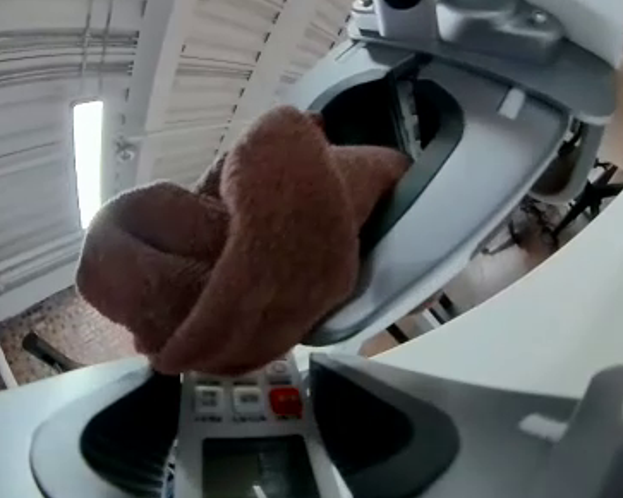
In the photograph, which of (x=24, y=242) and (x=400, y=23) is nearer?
(x=400, y=23)

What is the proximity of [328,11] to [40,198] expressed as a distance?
13.399 ft

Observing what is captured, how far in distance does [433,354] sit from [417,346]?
0.047 metres

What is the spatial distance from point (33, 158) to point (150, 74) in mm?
1174

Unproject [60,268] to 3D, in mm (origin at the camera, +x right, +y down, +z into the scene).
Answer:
(-2530, 264, 1889)

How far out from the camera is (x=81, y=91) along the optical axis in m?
1.215

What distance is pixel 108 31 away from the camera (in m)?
1.073

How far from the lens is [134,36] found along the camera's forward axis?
1.259m

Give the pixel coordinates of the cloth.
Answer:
(232,242)

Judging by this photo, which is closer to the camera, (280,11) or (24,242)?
(24,242)

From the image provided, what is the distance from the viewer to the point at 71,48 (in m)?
0.928

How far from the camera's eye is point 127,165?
1953mm

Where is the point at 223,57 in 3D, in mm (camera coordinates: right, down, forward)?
(-788, -1963, 2149)

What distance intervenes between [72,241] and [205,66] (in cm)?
219.2

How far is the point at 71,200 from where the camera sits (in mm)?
1811

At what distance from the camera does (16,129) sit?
940 millimetres

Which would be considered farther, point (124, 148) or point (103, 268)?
point (124, 148)

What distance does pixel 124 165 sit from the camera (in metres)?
1.984
